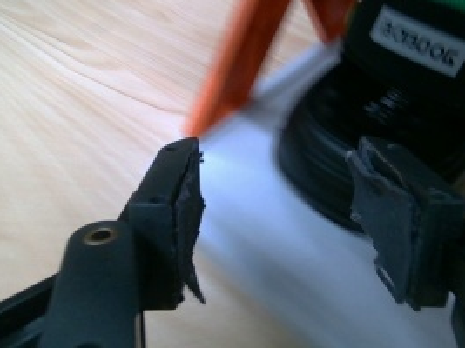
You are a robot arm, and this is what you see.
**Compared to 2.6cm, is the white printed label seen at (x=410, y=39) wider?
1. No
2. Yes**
1

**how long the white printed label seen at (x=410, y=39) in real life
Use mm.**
26mm

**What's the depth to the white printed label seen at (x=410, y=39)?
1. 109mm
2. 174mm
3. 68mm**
1

